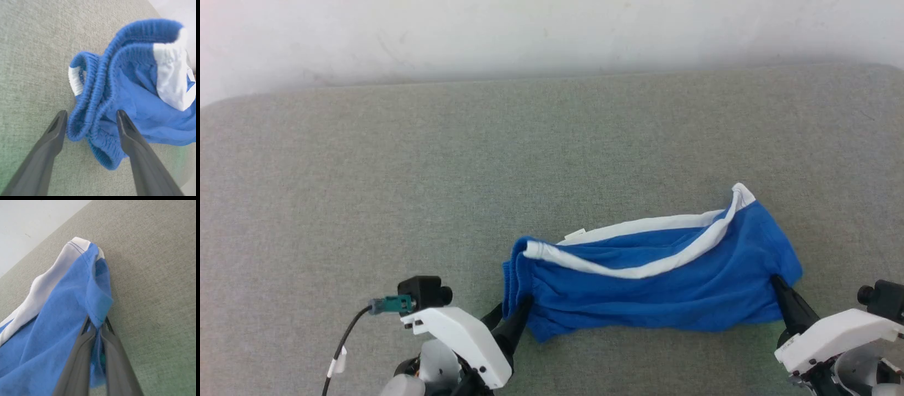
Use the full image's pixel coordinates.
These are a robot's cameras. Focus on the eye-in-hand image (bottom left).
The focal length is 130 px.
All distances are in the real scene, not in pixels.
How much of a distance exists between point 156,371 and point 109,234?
17.3 cm

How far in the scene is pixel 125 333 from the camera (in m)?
0.12

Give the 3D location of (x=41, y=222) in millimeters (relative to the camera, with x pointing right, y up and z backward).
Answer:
(-185, 246, -432)

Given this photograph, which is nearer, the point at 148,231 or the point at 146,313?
the point at 146,313

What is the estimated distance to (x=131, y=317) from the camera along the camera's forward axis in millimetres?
124

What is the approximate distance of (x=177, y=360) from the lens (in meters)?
0.10

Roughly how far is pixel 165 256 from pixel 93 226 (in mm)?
142

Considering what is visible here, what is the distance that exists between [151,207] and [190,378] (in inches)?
7.43

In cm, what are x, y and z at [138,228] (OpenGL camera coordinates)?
(5.0, 8.6, -16.5)

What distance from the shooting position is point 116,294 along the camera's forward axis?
0.14m

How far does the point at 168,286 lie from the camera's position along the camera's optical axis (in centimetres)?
11.8

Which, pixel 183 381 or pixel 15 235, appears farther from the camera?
pixel 15 235

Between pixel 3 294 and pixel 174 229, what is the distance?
34.7 cm

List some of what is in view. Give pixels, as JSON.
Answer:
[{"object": "garment", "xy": [47, 335]}]

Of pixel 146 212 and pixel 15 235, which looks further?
pixel 15 235

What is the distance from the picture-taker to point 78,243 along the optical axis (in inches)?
6.37

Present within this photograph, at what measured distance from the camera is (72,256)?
6.29 inches

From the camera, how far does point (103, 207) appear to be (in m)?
0.24
